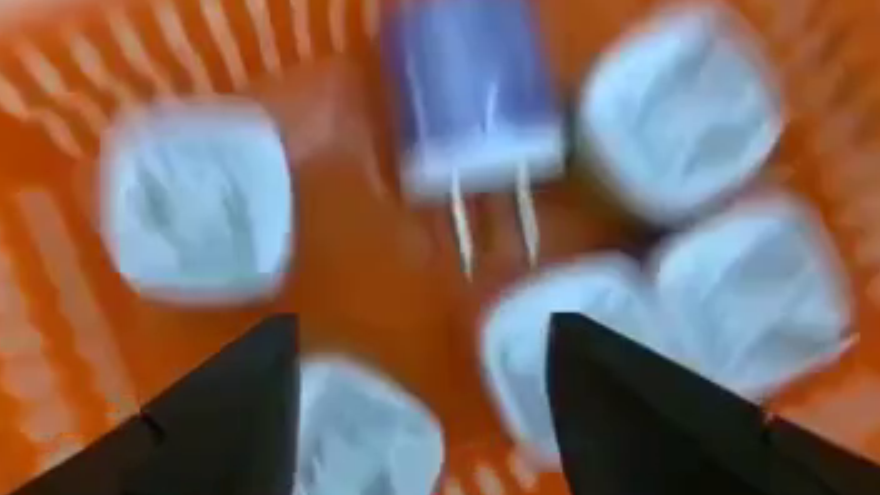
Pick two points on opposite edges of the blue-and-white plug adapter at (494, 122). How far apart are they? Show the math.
Actual size ~ 2.8 cm
Edges: (398, 134), (562, 114)
Apparent size = sqrt((562 - 398)**2 + (134 - 114)**2) = 165 px
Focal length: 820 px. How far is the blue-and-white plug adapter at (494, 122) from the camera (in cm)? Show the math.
Depth = focal length * actual size / apparent size = 820 * 2.8 / 165 = 13.9 cm
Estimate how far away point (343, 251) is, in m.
0.16
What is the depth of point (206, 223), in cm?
12.9
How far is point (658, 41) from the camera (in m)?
0.14
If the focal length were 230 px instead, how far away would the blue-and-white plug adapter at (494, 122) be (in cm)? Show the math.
Depth = focal length * actual size / apparent size = 230 * 2.8 / 165 = 3.9 cm
